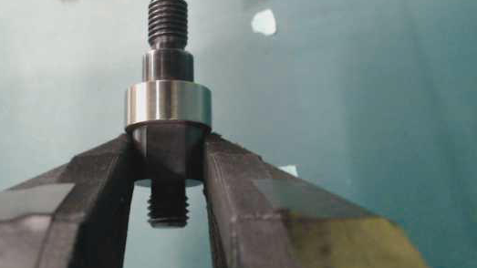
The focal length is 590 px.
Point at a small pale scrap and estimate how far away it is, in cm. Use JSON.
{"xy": [264, 22], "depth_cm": 28.4}
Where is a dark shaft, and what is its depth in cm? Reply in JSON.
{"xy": [167, 52], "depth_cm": 15.9}
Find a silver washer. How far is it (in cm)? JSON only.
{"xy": [167, 103], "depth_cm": 15.4}
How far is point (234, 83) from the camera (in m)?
0.268
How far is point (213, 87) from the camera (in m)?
0.268
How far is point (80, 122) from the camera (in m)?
0.267
